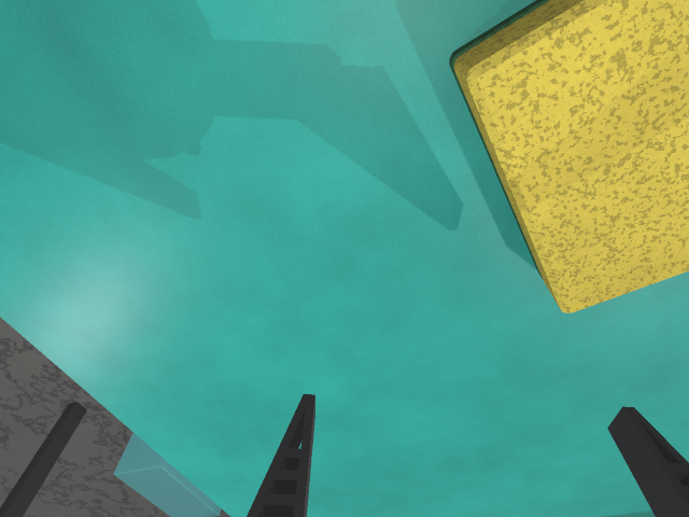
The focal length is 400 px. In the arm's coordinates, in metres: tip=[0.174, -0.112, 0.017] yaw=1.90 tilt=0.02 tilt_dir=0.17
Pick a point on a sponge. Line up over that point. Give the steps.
Sponge: at (589, 138)
Where the gripper would land: (432, 278)
Gap right in the image: about 0.024 m
Gap up in the image: about 0.065 m
Image right, in the arm's axes = (cos(yaw), sin(yaw)) = (cos(1.90), sin(1.90)) = (-0.323, 0.946)
Image up, in the arm's axes = (-sin(yaw), cos(yaw)) = (-0.946, -0.323)
Move = gap right * image right + gap up * image up = 0.024 * (-0.323, 0.946) + 0.065 * (-0.946, -0.323) = (-0.069, 0.002) m
New position = tip + move = (0.174, -0.112) + (-0.069, 0.002) = (0.105, -0.110) m
Distance to move = sqrt((-0.069)^2 + 0.002^2) = 0.069 m
Already lined up (within 0.02 m)? 0.069 >= 0.02, so no
